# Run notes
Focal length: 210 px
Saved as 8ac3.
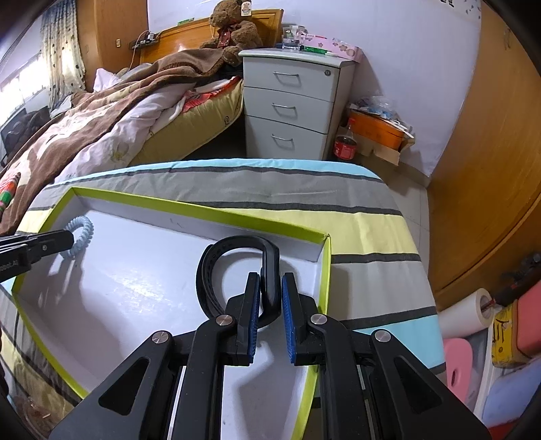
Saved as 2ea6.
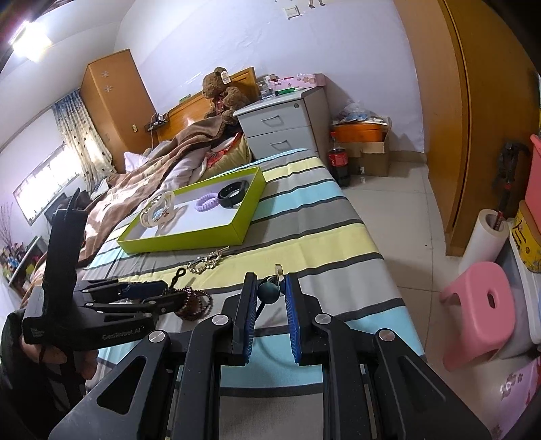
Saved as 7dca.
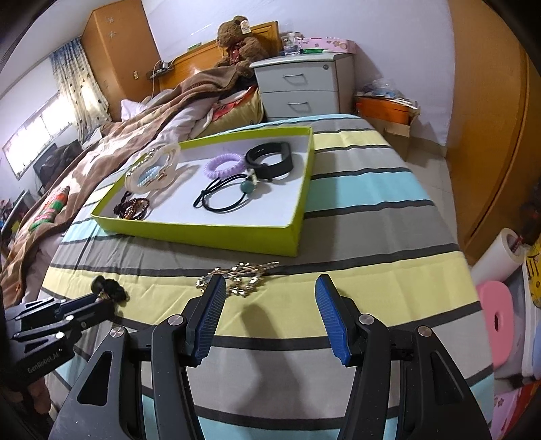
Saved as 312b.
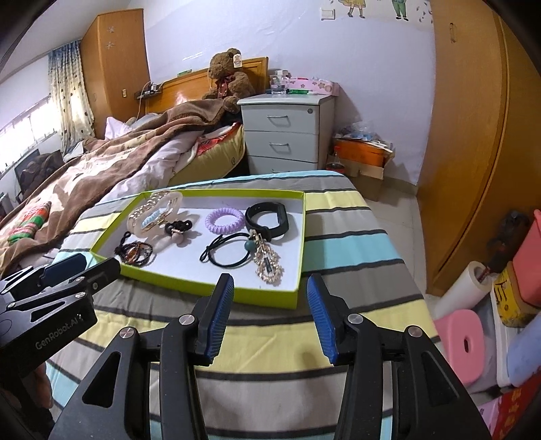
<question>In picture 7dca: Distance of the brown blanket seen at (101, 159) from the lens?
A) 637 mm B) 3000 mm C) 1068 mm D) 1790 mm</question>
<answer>A) 637 mm</answer>
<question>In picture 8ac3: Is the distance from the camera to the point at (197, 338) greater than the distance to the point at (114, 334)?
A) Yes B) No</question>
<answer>B) No</answer>
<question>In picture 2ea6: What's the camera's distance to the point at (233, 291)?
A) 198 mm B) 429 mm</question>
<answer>A) 198 mm</answer>
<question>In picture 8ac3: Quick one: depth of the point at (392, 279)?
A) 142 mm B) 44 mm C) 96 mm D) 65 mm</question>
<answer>A) 142 mm</answer>
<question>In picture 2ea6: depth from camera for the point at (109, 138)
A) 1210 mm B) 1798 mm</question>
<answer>B) 1798 mm</answer>
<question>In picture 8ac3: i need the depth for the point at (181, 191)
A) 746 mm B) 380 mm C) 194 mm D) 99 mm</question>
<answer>C) 194 mm</answer>
